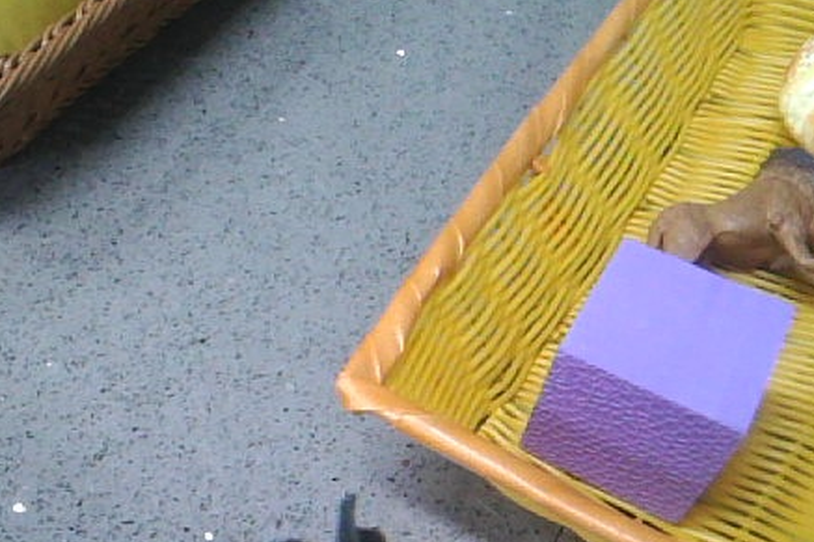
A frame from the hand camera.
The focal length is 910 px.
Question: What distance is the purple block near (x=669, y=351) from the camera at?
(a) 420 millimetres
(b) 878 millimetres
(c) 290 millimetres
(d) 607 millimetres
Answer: c

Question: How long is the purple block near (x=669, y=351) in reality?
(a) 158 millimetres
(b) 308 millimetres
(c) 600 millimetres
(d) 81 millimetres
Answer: d

